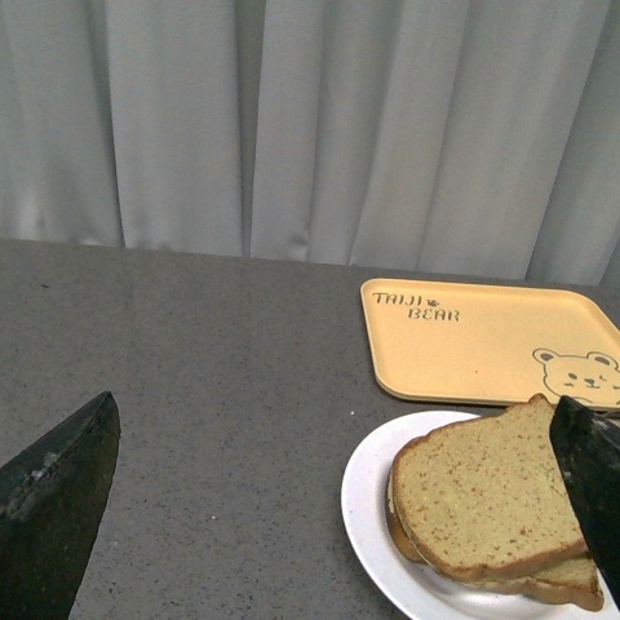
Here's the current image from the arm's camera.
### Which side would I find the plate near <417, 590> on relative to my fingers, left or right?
right

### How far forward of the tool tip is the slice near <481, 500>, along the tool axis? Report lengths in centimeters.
16.1

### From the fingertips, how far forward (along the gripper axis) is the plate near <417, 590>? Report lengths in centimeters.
11.9

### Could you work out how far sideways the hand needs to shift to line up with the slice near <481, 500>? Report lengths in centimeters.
12.5 right

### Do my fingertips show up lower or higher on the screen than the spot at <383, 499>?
higher

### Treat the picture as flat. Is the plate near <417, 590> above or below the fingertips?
below

